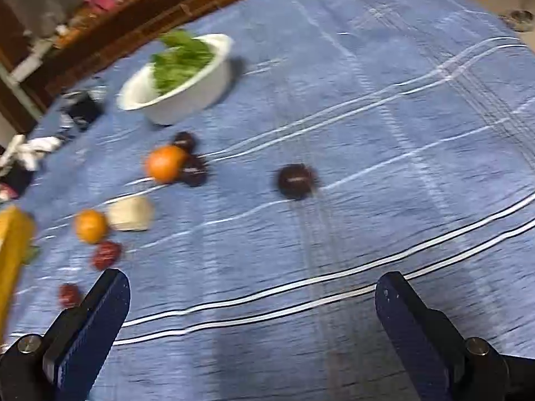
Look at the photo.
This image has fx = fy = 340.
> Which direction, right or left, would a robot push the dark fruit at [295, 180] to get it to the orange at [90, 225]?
left
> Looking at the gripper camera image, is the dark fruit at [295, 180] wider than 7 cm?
no
